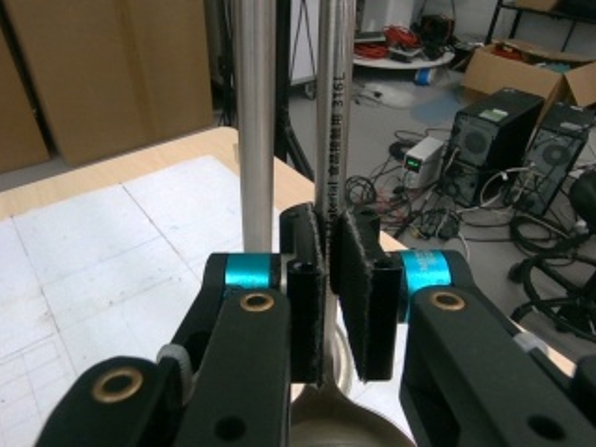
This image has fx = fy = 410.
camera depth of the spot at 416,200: 167.5 cm
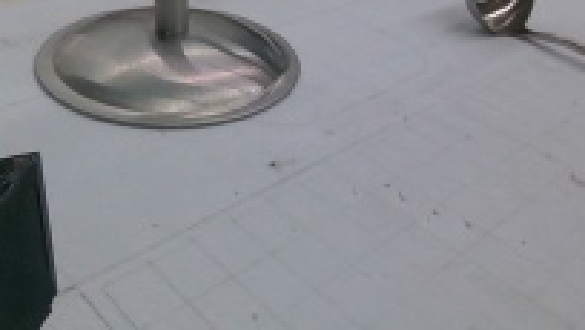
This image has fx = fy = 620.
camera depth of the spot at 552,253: 25.7 cm
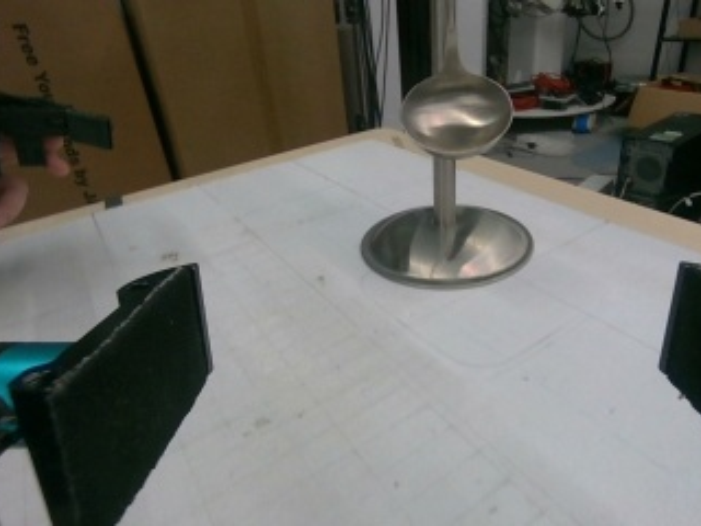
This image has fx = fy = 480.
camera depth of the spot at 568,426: 22.6 cm
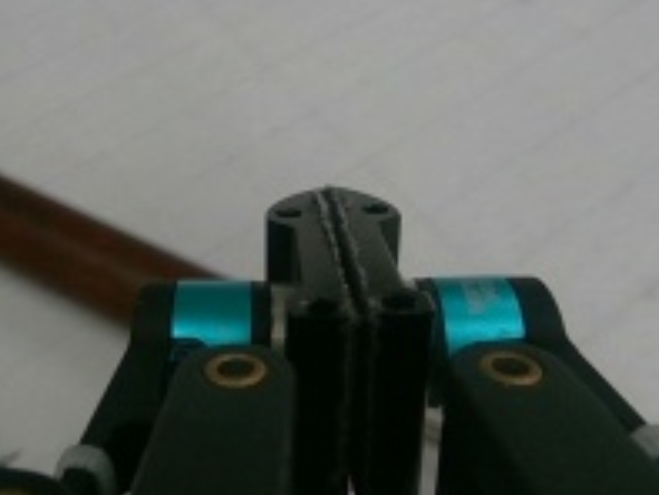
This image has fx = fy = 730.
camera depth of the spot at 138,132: 17.3 cm
